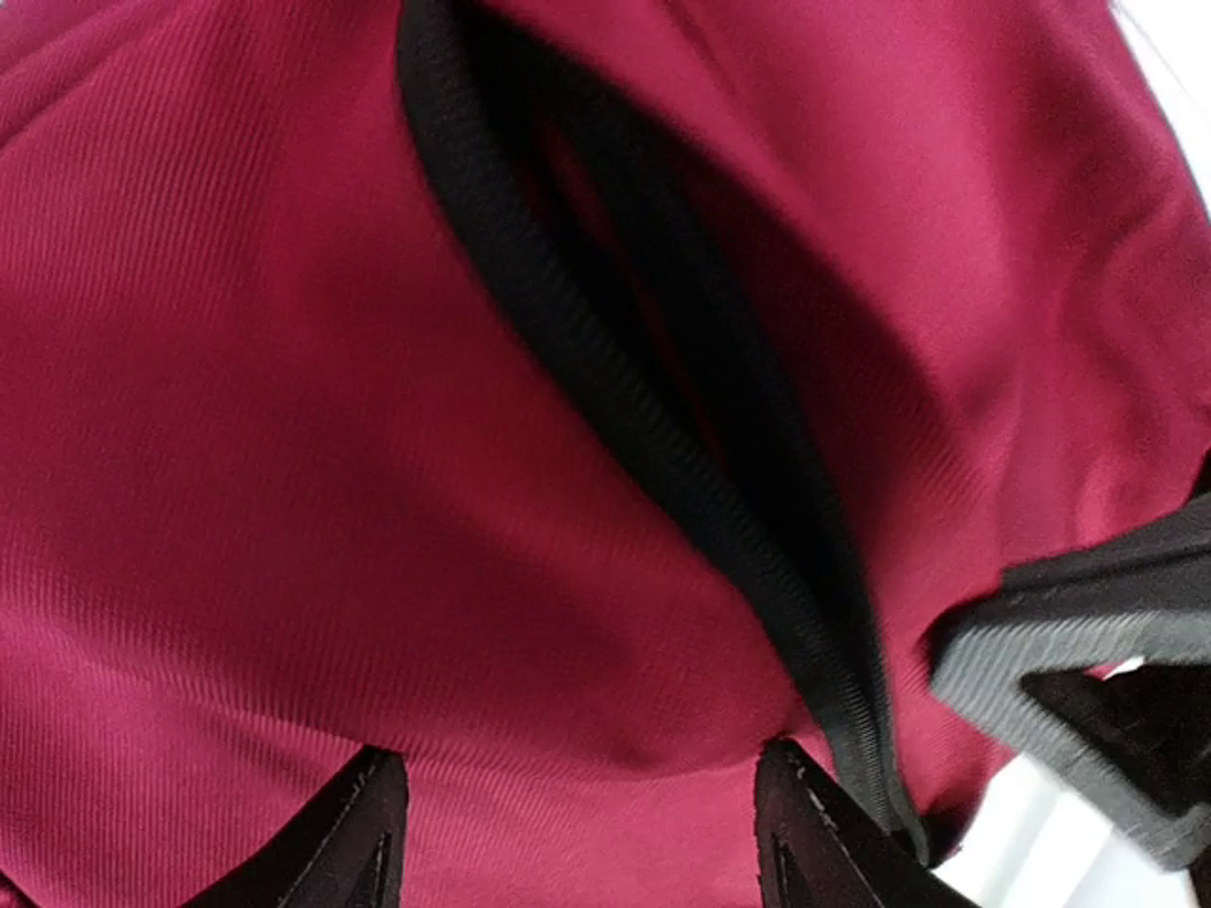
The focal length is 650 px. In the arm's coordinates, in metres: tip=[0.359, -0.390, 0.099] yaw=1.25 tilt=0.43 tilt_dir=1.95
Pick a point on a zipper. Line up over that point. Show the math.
Zipper: at (625, 415)
Where the gripper would land: (591, 768)
Error right in the picture ≈ 0.004 m
Error up in the picture ≈ 0.056 m
Picture right, in the arm's axes = (cos(yaw), sin(yaw)) = (cos(1.25), sin(1.25)) = (0.315, 0.949)
Picture up, in the arm's axes = (-sin(yaw), cos(yaw)) = (-0.949, 0.315)
Move = error right × picture right + error up × picture up = 0.004 × (0.315, 0.949) + 0.056 × (-0.949, 0.315) = (-0.052, 0.021) m
Target = tip + move = (0.359, -0.390) + (-0.052, 0.021) = (0.307, -0.369) m
Distance to move = √((-0.052)² + 0.021²) = 0.056 m
Lined up to begin with (within 0.02 m)? 0.056 ≥ 0.02, so no
